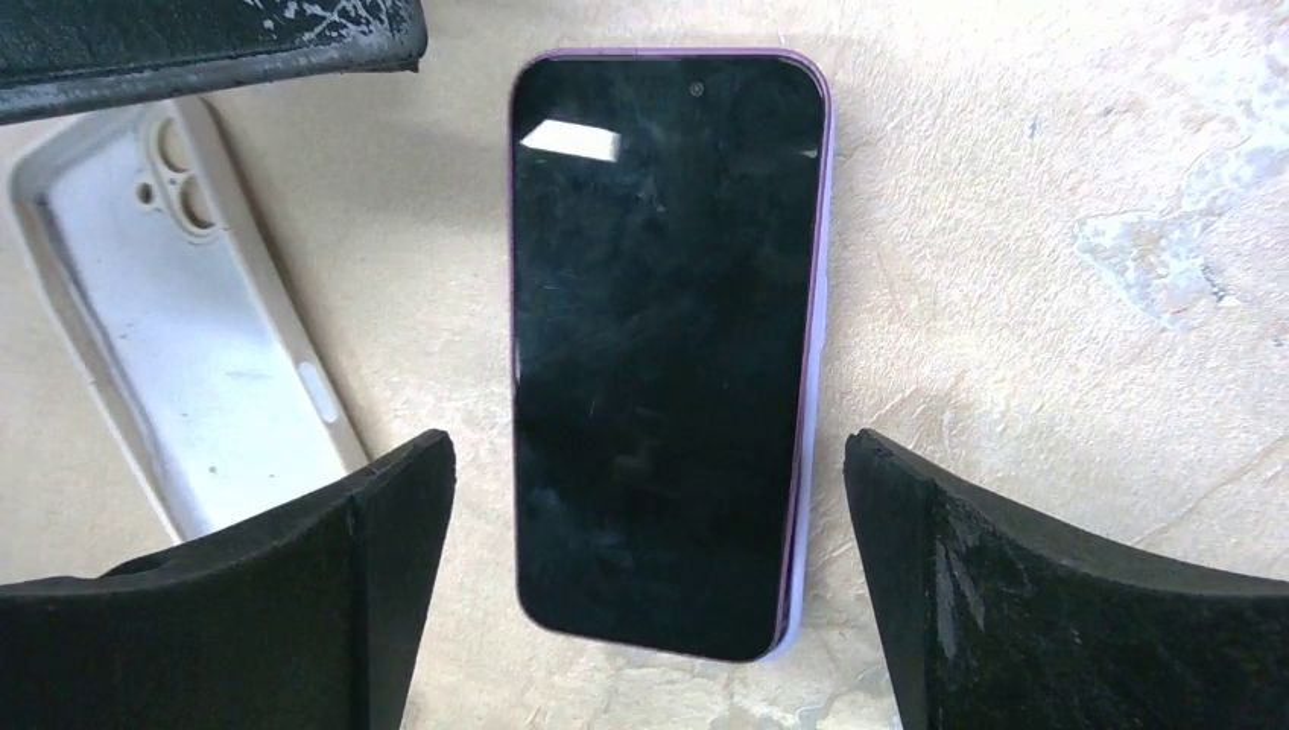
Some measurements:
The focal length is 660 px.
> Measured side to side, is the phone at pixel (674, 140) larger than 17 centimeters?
nope
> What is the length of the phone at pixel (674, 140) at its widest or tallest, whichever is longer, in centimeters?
approximately 14.3 centimeters
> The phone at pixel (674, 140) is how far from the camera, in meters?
approximately 0.141 meters
